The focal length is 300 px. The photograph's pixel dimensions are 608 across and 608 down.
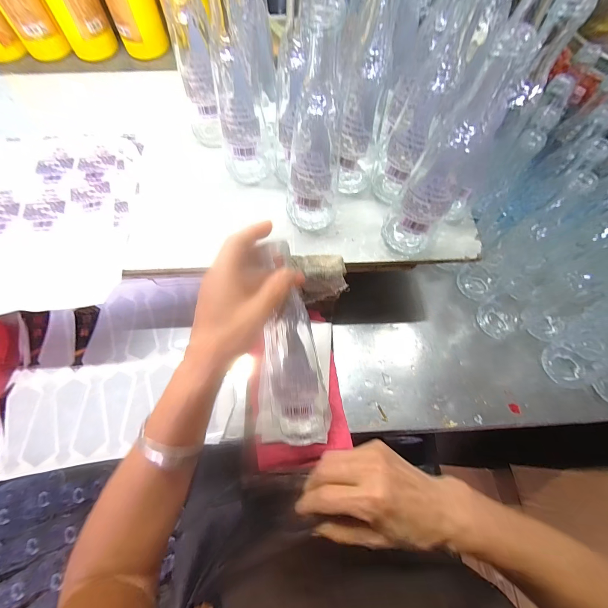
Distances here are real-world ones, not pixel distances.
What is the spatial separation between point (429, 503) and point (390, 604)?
0.254ft

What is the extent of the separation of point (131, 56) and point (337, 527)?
2.651ft

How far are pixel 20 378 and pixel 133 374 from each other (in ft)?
0.53

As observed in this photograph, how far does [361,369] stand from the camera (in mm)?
444

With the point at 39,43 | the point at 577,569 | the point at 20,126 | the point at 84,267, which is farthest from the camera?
the point at 39,43

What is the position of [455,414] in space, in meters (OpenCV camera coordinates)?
(0.213, 0.157, 0.417)

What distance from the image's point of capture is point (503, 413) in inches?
16.63

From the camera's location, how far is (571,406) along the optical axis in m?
0.44

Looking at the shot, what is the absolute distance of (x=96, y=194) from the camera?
415mm

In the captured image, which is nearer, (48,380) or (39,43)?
(48,380)

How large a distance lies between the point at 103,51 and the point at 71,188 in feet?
1.16

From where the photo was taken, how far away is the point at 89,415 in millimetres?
389

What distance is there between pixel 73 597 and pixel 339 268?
36.0 centimetres

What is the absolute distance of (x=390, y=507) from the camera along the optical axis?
8.66 inches

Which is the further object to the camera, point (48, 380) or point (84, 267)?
point (48, 380)

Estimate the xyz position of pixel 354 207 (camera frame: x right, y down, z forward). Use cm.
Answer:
(7.0, -13.3, 42.3)

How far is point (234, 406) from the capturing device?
407mm

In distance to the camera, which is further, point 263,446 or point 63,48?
point 63,48

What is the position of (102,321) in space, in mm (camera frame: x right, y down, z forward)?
(-318, 29, 457)

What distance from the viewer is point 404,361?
446 millimetres

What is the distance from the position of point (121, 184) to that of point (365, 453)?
0.47m

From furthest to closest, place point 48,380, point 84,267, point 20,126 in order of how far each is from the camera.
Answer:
point 20,126, point 48,380, point 84,267

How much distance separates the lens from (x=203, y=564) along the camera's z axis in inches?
14.98
